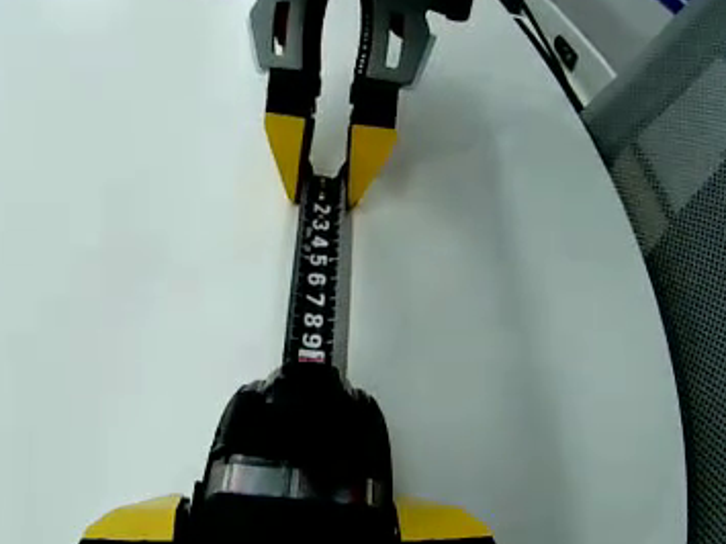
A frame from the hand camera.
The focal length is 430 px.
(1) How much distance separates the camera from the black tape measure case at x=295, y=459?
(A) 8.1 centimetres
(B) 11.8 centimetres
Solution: (A) 8.1 centimetres
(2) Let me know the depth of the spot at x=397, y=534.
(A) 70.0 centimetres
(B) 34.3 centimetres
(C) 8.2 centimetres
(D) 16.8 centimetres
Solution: (C) 8.2 centimetres
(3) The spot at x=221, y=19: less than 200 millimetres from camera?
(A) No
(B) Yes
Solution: (A) No
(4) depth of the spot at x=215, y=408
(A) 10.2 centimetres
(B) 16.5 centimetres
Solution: (B) 16.5 centimetres
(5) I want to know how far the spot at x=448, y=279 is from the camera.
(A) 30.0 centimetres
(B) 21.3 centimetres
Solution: (B) 21.3 centimetres
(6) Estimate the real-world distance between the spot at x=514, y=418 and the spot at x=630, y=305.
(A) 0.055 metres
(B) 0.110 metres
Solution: (B) 0.110 metres
